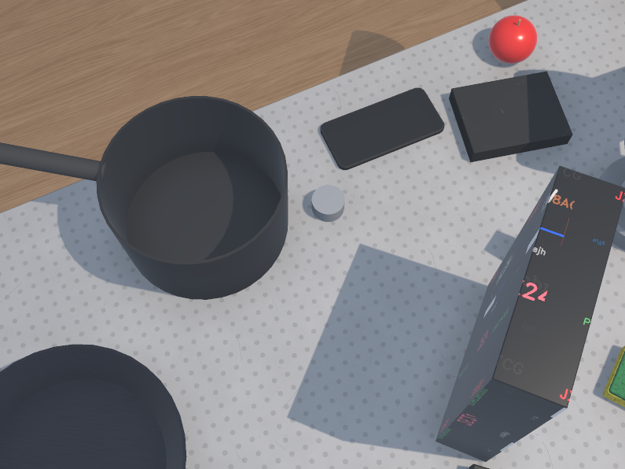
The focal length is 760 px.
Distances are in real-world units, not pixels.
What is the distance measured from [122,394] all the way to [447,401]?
1.144 ft

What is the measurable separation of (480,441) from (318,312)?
23.2 cm

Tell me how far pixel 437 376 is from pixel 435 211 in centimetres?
19.9

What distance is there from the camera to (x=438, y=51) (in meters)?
1.00

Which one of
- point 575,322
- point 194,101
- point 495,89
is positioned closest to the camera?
point 575,322

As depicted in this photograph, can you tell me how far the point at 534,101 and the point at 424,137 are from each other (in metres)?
0.14

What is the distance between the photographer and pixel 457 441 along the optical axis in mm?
756

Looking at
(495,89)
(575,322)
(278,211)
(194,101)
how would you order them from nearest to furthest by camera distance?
(575,322) → (278,211) → (194,101) → (495,89)

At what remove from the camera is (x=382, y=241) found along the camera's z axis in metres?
0.89

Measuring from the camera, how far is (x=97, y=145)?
1.98m

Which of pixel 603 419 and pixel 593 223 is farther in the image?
pixel 603 419

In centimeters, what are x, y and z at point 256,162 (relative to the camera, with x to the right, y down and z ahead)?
(-6.8, -8.7, 92.1)

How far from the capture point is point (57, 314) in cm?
85.6

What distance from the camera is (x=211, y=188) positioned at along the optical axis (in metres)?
0.92

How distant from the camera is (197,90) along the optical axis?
2.05m

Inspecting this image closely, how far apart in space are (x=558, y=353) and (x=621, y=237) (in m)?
0.37

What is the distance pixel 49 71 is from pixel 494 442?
175.5 centimetres

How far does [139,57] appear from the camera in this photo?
2094mm

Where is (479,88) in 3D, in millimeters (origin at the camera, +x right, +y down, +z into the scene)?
(208, -182, 950)

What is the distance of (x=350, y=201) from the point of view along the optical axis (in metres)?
0.91

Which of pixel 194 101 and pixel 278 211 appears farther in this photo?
pixel 194 101

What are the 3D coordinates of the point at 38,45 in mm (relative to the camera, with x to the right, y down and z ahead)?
(-760, -525, 2112)
